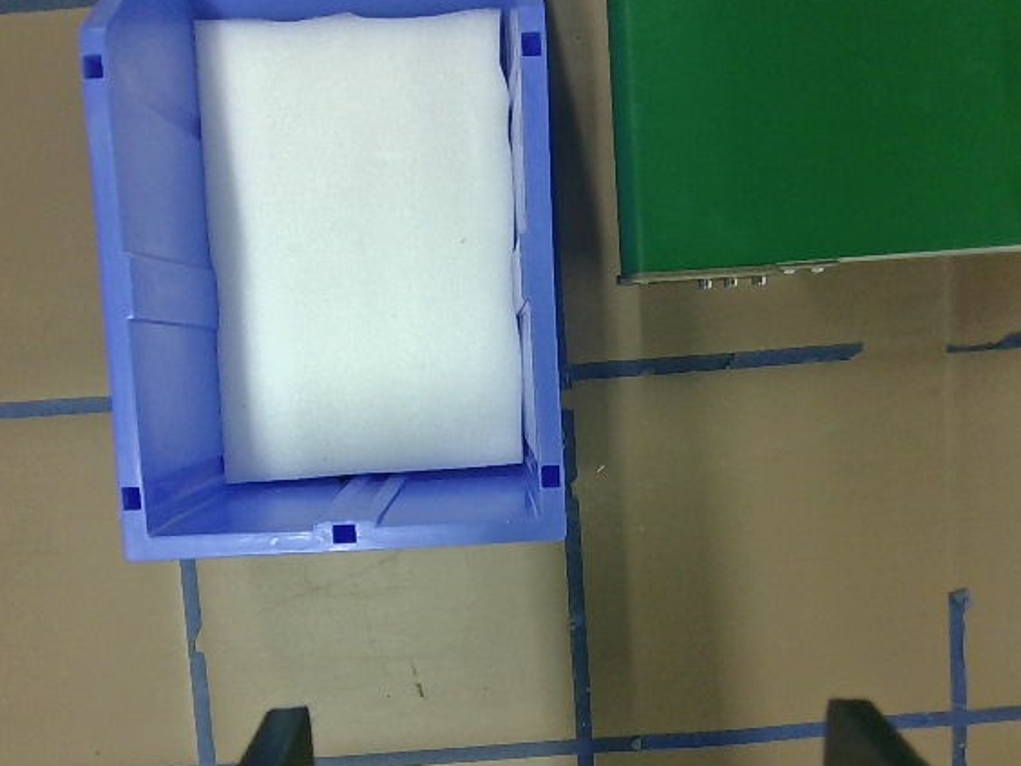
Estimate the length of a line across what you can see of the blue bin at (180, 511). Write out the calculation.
Actual size: about 20.2 cm
Opposite edges: (101, 274), (553, 256)
Apparent size = sqrt((553 - 101)^2 + (274 - 256)^2) = 452 px
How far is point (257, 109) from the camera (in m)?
0.468
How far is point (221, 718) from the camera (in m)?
0.539
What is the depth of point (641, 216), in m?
0.437
